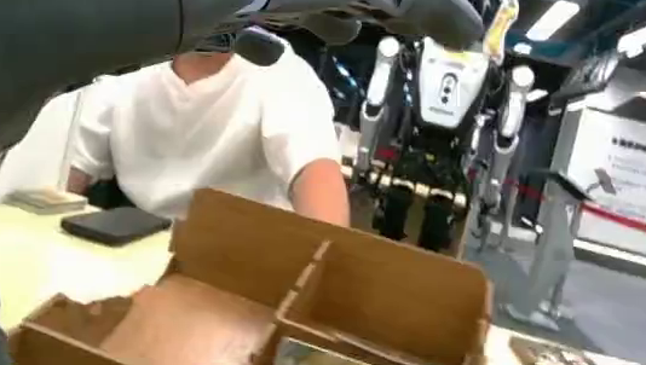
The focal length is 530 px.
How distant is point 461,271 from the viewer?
28.7 centimetres

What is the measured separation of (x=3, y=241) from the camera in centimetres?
49.5

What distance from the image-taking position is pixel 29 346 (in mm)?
220

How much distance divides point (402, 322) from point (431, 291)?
0.95 inches

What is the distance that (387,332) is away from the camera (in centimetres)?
30.1

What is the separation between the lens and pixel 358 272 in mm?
302

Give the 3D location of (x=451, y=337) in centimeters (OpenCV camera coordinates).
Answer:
(7.1, 8.5, 29.1)

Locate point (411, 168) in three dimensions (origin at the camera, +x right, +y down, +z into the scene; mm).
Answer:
(291, -47, 1706)

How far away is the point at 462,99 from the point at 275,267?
4.840 ft

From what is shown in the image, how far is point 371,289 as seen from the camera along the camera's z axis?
301 mm

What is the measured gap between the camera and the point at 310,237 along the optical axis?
0.307 meters

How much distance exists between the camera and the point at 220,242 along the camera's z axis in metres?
0.319

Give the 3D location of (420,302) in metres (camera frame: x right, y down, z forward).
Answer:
(0.054, 0.067, 0.294)

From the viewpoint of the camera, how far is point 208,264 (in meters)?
0.321
